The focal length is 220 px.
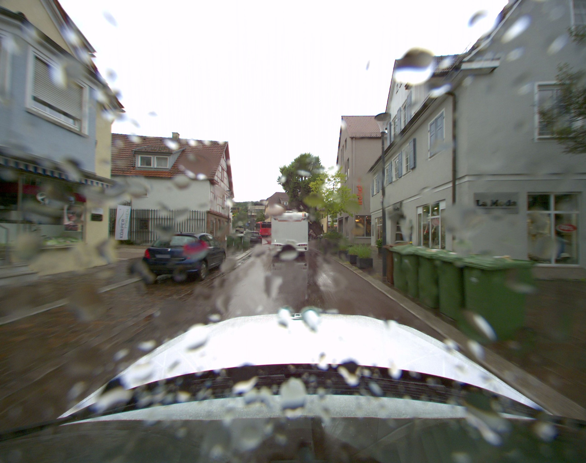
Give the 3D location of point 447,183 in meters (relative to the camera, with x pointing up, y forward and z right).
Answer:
(1.63, 7.72, 5.29)

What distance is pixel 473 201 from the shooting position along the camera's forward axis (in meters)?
6.71

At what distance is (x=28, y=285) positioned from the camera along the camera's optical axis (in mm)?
5911

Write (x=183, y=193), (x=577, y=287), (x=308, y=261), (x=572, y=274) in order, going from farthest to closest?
(x=183, y=193) > (x=308, y=261) > (x=572, y=274) > (x=577, y=287)

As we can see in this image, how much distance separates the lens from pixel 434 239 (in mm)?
9472

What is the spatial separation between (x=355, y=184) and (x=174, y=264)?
68.2ft

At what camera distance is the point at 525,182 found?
21.5ft

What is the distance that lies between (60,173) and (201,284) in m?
5.32

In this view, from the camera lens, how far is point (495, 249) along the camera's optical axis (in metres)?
6.64

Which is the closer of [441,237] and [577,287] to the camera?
[577,287]

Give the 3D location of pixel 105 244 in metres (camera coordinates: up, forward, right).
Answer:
(-0.56, 8.64, -7.54)

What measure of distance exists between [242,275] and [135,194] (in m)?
16.4

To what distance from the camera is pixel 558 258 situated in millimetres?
6834

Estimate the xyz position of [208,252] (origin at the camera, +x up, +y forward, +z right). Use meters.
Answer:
(-0.67, 6.73, -2.71)

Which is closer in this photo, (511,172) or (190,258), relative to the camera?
(190,258)

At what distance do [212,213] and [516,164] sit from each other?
64.5ft

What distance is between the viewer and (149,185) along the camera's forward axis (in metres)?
18.2

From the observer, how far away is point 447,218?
7.71 m

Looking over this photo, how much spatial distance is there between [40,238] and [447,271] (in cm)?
1104

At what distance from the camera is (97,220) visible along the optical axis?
8228 mm

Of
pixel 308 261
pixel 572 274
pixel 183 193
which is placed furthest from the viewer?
pixel 183 193

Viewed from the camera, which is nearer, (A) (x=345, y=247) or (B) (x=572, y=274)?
(B) (x=572, y=274)

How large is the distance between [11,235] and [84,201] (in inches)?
86.0
